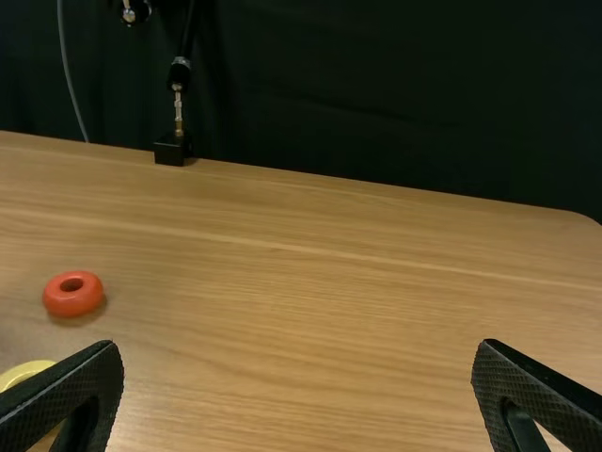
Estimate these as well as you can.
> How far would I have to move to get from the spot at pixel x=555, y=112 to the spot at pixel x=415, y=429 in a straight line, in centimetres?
61.4 cm
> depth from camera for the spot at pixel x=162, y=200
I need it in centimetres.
48.1 cm
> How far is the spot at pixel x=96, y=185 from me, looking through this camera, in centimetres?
49.3 cm
